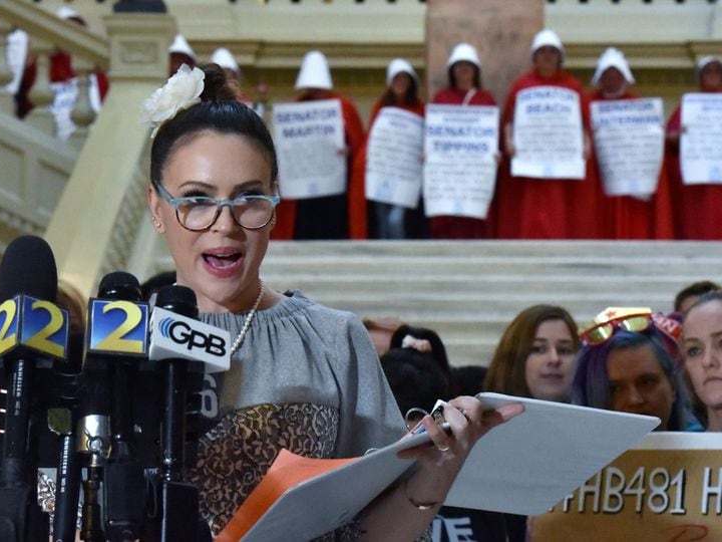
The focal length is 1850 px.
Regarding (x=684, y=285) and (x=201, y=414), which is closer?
(x=201, y=414)

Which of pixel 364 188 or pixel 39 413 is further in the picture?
pixel 364 188

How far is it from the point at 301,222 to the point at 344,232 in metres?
0.36

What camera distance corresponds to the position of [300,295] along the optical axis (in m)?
3.75

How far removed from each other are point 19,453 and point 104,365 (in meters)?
0.18

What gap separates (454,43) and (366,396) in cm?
1169

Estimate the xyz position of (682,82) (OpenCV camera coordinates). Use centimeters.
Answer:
(320, -187, 1840)

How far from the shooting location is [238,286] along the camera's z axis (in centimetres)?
346

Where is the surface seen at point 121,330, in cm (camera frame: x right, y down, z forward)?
(-36, 9, 278)

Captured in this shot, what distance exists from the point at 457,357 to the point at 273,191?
240 inches

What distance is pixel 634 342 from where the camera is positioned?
600 centimetres

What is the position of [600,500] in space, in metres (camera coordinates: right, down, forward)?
(0.56, 0.54, 4.35)

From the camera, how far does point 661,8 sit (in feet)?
61.2

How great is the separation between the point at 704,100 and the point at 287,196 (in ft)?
10.3

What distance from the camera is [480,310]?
1042cm

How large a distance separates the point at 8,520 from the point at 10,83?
10.4 meters

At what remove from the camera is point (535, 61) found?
45.0 ft

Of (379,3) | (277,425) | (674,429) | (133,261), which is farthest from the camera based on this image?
(379,3)

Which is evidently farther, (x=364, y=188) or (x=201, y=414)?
(x=364, y=188)

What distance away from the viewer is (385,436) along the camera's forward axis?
356 centimetres

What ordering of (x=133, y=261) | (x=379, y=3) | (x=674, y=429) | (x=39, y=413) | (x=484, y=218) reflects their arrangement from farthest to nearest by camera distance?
(x=379, y=3) > (x=484, y=218) > (x=133, y=261) > (x=674, y=429) > (x=39, y=413)

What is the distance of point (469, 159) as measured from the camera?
1296 cm

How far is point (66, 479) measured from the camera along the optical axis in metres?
2.85
